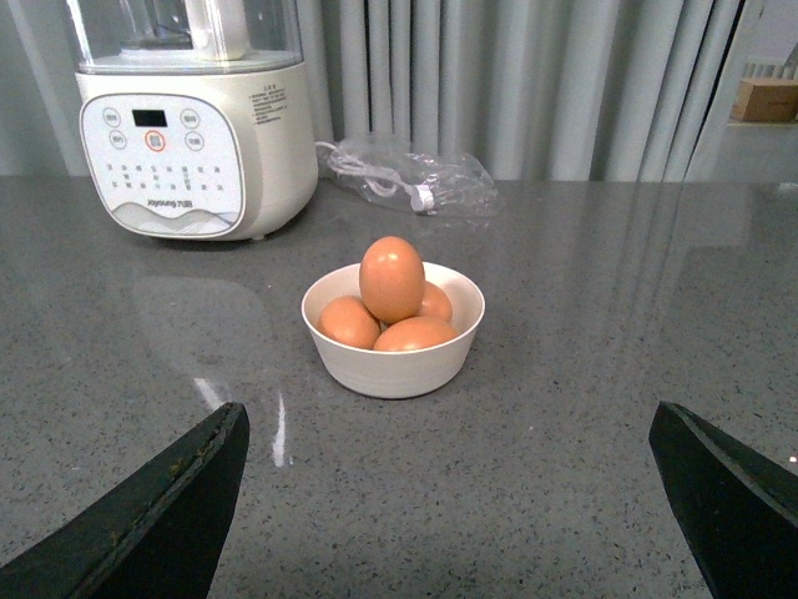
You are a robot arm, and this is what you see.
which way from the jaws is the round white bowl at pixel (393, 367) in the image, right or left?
Left
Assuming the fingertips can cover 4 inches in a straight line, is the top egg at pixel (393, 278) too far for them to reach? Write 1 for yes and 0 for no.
1
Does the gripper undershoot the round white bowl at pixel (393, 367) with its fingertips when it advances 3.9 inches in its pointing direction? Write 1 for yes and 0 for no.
1
